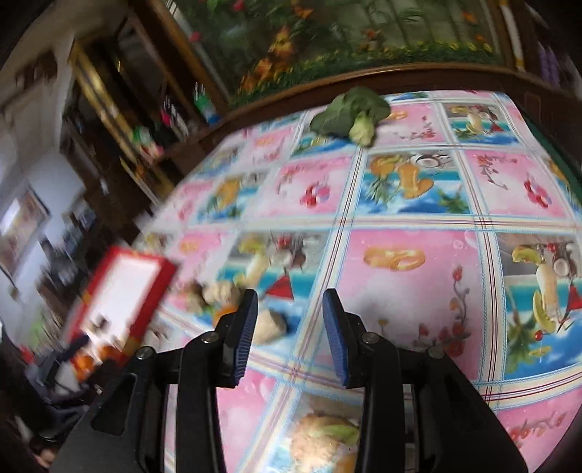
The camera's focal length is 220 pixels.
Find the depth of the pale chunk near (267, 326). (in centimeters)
roughly 15.7 centimeters
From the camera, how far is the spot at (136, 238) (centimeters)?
roughly 108.6 centimeters
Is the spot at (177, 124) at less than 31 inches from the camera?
no
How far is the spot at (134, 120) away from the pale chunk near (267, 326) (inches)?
roughly 90.7 inches
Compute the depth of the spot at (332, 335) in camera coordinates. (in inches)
roughly 3.5 inches
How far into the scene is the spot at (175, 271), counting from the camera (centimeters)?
roughly 29.0 centimeters
